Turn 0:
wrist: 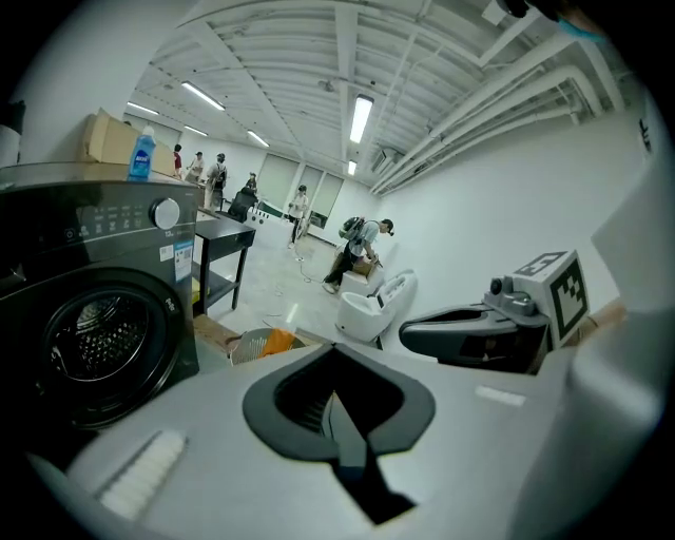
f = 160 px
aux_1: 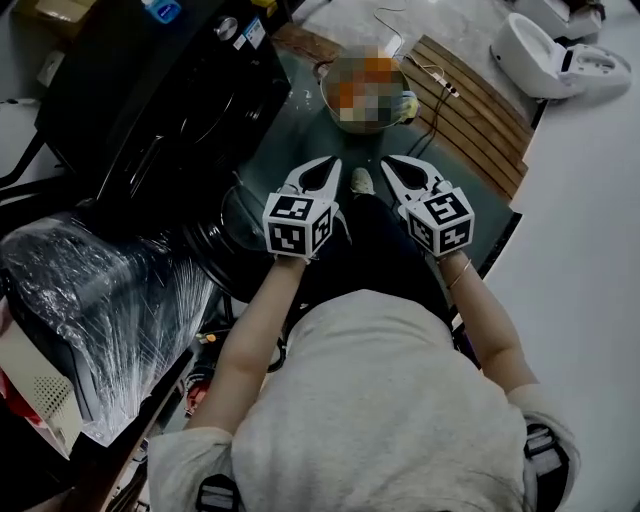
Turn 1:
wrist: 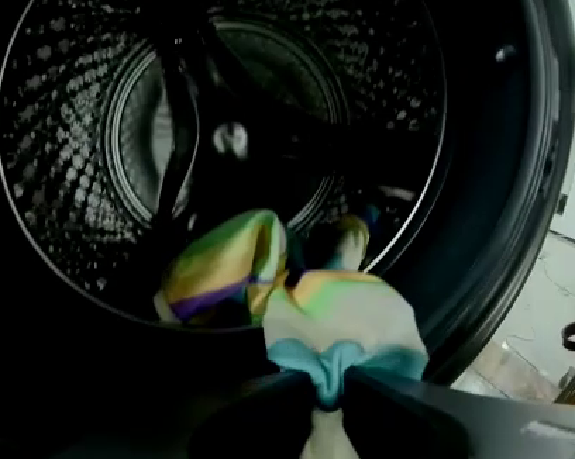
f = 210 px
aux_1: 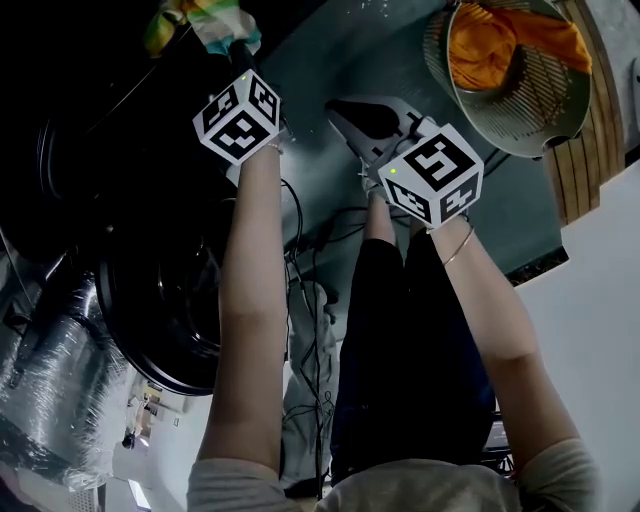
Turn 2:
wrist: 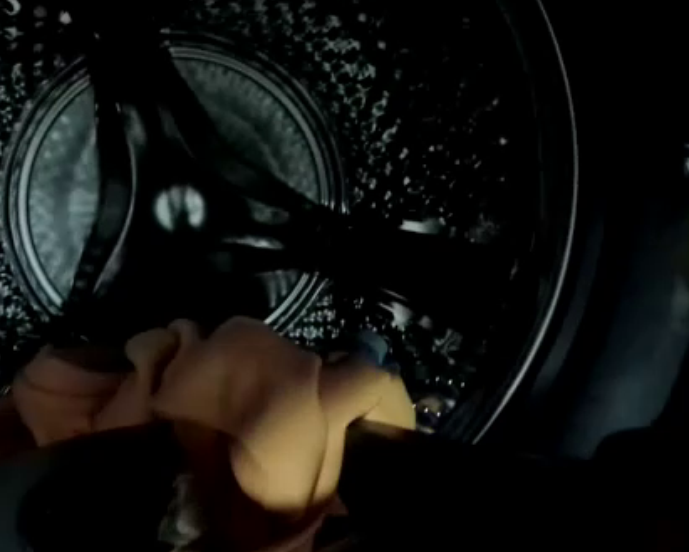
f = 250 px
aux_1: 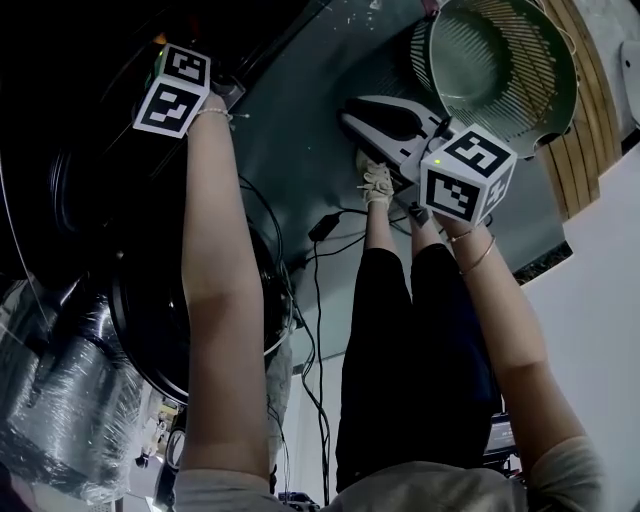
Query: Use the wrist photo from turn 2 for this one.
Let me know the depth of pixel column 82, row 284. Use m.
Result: approximately 0.23 metres
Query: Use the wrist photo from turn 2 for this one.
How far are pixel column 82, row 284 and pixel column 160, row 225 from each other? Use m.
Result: approximately 0.15 metres
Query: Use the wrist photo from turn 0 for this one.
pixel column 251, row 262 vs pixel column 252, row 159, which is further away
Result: pixel column 252, row 159
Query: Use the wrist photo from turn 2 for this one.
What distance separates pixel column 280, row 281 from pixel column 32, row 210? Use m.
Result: approximately 0.41 metres
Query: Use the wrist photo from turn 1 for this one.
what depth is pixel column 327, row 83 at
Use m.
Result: approximately 0.43 metres
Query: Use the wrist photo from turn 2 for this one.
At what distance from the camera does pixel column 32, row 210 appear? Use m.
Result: approximately 0.17 metres
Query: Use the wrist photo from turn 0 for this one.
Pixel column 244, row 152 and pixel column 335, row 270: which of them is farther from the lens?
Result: pixel column 244, row 152
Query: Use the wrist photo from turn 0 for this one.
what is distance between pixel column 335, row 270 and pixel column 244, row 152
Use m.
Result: approximately 4.92 metres
